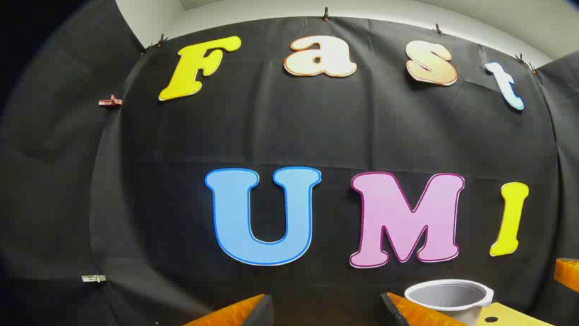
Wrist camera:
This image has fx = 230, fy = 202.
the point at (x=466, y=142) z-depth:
21.7 in
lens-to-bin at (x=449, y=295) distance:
15.1 in
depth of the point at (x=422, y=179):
21.4 in
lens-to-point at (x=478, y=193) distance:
20.2 in
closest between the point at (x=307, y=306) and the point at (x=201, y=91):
the point at (x=307, y=306)
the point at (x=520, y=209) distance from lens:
18.8 in
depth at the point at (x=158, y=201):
24.0 in
